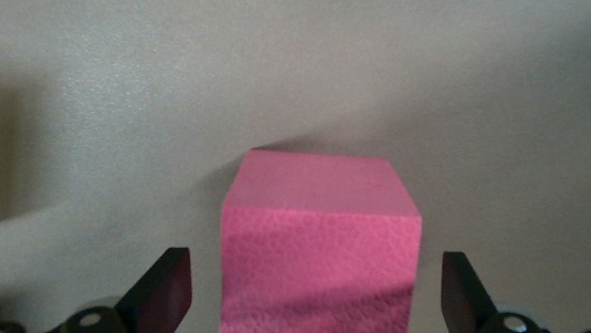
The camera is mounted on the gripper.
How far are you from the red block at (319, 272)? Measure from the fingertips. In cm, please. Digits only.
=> 3.8
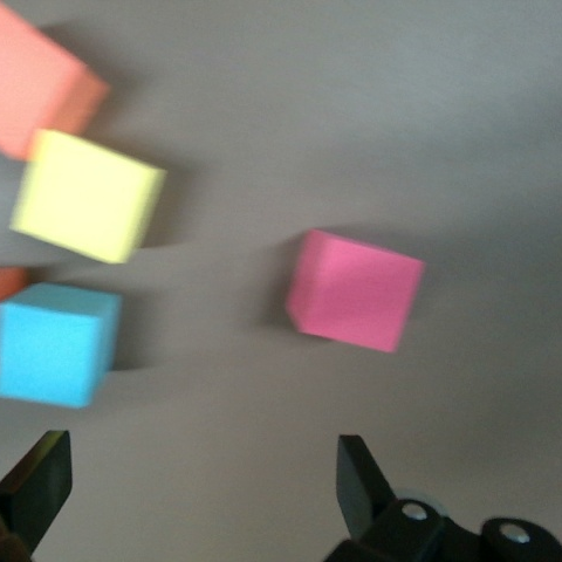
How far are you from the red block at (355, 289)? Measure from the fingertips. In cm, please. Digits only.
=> 15.1
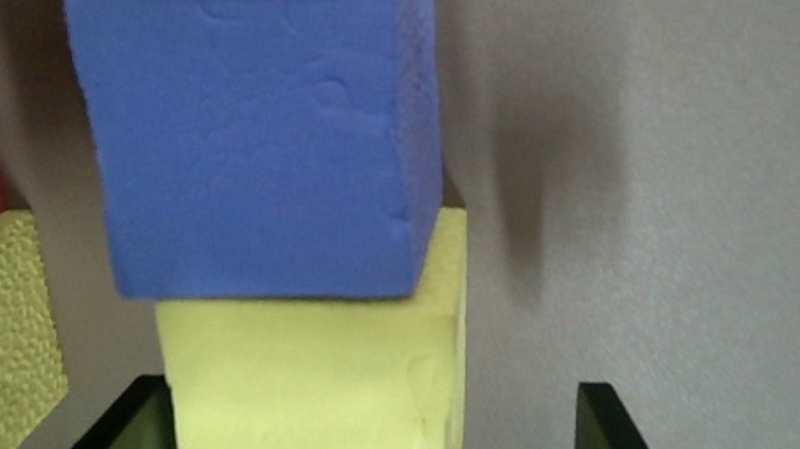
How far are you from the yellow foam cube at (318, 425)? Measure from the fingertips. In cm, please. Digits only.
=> 3.0
